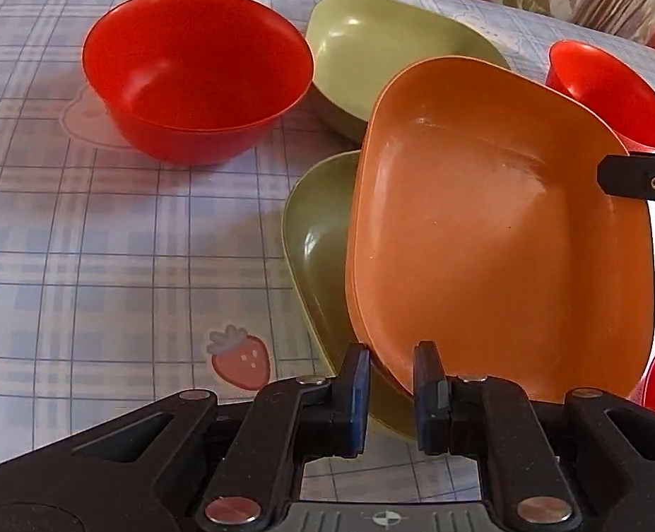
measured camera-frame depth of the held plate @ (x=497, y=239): 210 mm
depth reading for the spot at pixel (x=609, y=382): 186 mm
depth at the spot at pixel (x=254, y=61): 274 mm
